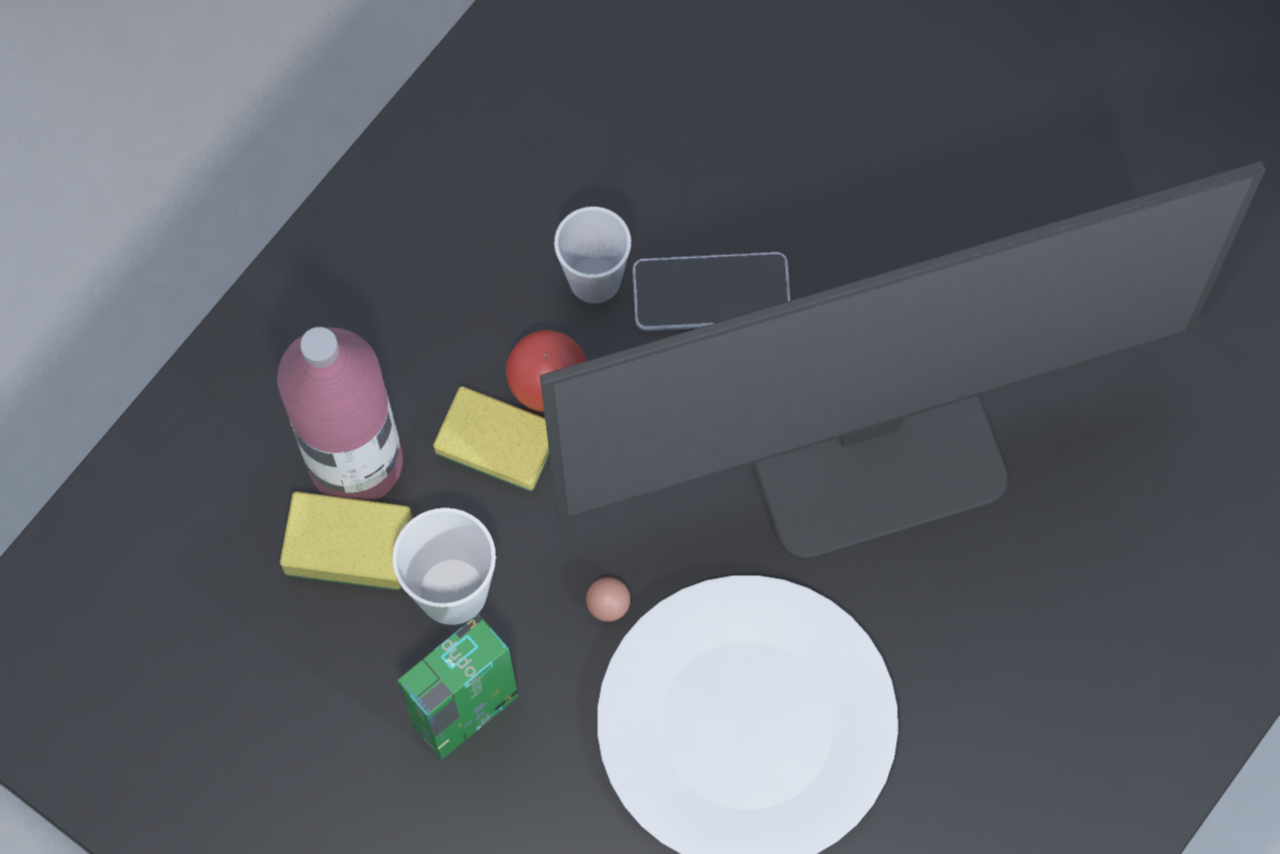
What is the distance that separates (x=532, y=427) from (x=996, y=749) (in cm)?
51.3

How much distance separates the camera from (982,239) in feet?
9.632

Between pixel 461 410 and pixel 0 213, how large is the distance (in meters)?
1.105

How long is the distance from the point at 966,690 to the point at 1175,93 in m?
0.627

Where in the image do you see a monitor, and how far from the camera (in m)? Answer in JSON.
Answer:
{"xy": [888, 371], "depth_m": 2.658}

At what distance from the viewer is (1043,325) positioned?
8.765 feet

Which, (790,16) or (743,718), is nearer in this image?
(743,718)

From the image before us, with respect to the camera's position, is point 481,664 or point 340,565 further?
point 340,565

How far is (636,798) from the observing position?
9.020ft

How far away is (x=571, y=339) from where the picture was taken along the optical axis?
2.855 m

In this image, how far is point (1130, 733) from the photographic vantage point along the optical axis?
2783 mm

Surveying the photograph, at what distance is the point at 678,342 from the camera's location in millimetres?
2431

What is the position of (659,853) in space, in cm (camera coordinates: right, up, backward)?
(1.7, -37.8, -275.2)

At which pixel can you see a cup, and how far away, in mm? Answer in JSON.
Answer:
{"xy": [593, 252], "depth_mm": 2923}

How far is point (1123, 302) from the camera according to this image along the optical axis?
2.680 meters

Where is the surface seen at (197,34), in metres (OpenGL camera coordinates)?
(-0.545, 0.483, -3.825)

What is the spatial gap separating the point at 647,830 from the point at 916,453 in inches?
16.96

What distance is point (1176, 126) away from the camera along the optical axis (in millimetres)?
2971

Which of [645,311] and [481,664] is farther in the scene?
[645,311]
